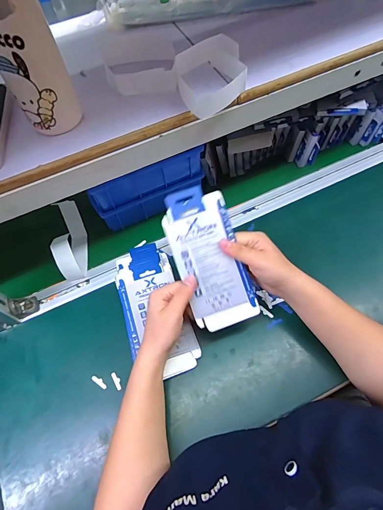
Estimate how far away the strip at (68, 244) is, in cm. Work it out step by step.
Endpoints: (68, 200), (68, 280)
Physical size ≈ 13.9 cm
Apparent size = 280 - 200 = 80 px
Focal length ≈ 320 px
Distance = focal length · physical size / apparent size = 320 · 13.9 / 80 = 55.6 cm
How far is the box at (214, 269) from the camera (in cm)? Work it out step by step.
Endpoints: (185, 189), (232, 325)
Physical size ≈ 19.5 cm
Apparent size = √((232 - 185)² + (325 - 189)²) = 144 px
Distance = focal length · physical size / apparent size = 320 · 19.5 / 144 = 43.3 cm
